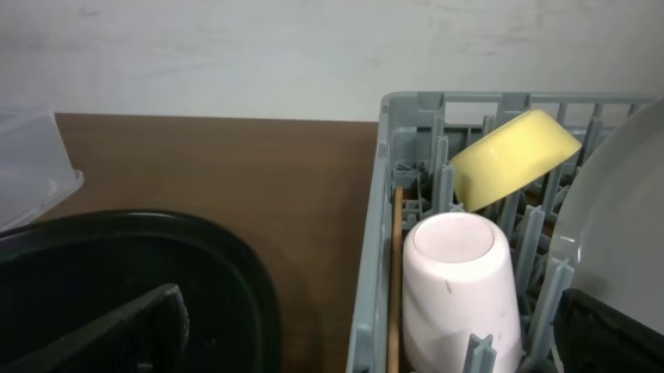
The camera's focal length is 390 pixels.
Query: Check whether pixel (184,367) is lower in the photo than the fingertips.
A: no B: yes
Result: B: yes
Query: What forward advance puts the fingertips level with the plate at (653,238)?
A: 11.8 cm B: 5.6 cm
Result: A: 11.8 cm
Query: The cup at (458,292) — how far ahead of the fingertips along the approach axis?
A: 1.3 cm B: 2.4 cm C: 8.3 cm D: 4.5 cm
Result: C: 8.3 cm
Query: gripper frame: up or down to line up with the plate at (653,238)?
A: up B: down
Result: B: down
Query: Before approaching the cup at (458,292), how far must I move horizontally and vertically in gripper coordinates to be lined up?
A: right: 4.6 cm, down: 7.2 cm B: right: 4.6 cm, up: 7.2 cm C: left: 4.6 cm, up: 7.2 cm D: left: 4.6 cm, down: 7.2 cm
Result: A: right: 4.6 cm, down: 7.2 cm
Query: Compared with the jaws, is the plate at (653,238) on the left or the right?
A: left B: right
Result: B: right
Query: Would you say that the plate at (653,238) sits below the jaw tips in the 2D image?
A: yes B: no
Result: B: no
